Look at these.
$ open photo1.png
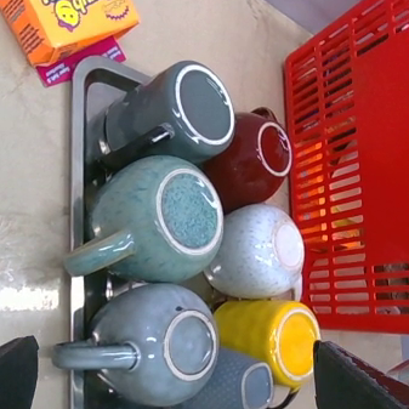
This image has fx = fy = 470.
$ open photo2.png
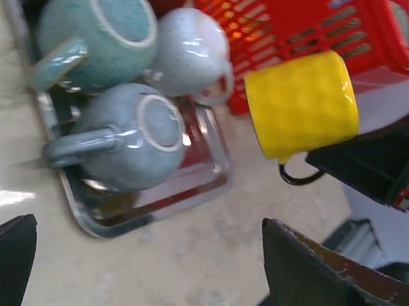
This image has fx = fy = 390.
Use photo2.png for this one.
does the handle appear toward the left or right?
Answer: Left.
